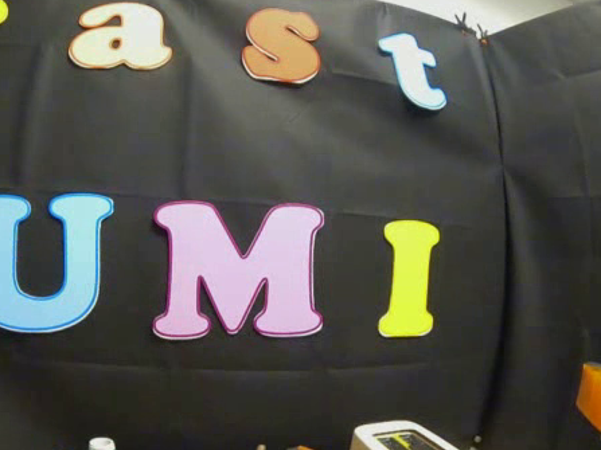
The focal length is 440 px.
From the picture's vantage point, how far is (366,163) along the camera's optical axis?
1.053 m

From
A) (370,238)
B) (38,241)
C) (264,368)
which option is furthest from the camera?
(370,238)

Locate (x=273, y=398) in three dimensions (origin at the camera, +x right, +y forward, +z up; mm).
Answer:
(-42, 881, -430)

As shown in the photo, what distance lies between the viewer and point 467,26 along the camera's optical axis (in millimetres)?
1321

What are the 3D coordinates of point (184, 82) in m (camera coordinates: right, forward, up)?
(-0.250, 0.935, 0.384)

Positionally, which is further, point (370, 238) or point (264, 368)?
point (370, 238)

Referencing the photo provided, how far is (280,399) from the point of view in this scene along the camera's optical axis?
885mm

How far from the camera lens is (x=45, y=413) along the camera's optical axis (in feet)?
2.319

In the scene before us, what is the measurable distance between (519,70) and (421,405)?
3.918ft

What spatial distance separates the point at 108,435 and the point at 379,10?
4.928 ft

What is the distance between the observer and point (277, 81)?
102.2 centimetres

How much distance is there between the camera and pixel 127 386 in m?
0.786

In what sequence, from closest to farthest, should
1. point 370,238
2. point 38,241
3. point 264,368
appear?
1. point 38,241
2. point 264,368
3. point 370,238

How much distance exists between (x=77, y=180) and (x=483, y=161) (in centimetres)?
108.5

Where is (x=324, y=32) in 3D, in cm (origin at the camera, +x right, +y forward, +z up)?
(10.1, 109.9, 60.2)

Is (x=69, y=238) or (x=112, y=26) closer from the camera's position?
(x=69, y=238)

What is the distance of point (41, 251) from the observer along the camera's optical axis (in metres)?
0.765

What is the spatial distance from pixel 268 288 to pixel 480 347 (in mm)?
649

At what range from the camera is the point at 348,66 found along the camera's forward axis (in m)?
1.098

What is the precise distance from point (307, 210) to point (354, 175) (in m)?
0.164

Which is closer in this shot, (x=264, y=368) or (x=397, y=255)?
(x=264, y=368)

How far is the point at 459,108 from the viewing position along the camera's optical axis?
119.8 cm

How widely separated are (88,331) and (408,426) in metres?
0.663
